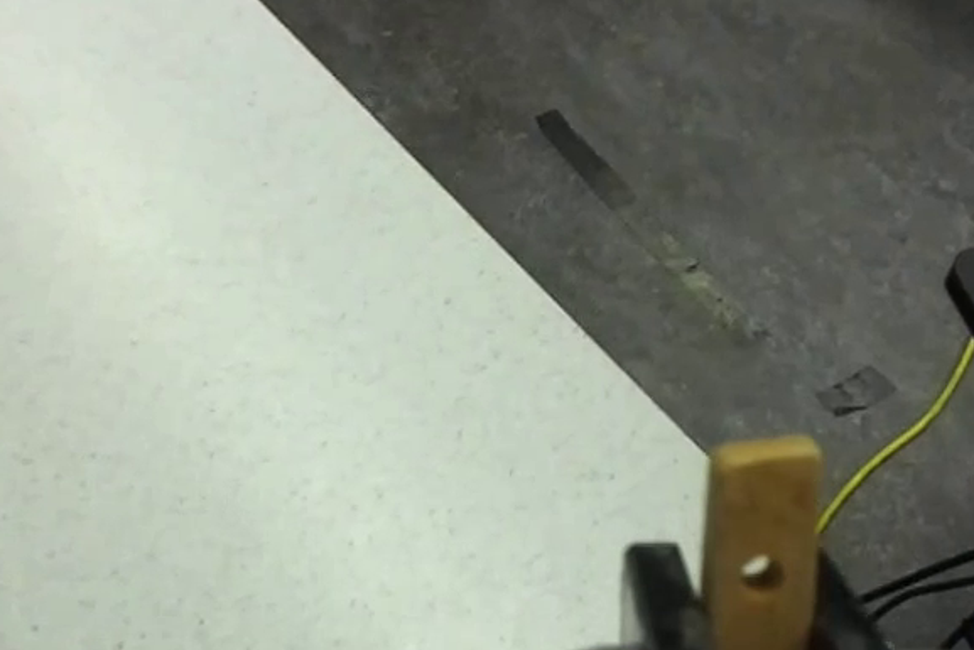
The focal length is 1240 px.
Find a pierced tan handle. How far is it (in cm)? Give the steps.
Location: (763, 471)
Edge pixels: (712, 617), (811, 623)
Apparent size = sqrt((811 - 712)^2 + (623 - 617)^2) = 99 px
Actual size ≈ 1.2 cm
Depth = focal length * actual size / apparent size = 1240 * 1.2 / 99 = 15.0 cm
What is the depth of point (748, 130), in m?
1.89
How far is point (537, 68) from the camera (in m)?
1.93
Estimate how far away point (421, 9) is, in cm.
198.4
